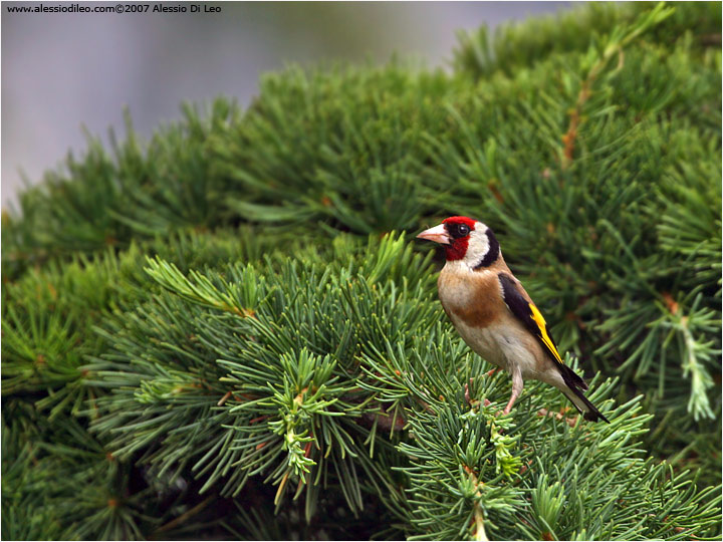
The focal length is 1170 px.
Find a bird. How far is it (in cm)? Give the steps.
Location: (499, 313)
Edges: (439, 225), (587, 420)
Size in pixels = sqrt((587 - 439)**2 + (420 - 225)**2) = 245 px
True size ~ 11.0 cm
Distance = focal length * true size / size in pixels = 1170 * 11.0 / 245 = 52.5 cm
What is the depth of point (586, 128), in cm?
61.9
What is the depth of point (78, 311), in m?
0.608
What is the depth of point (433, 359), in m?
0.488
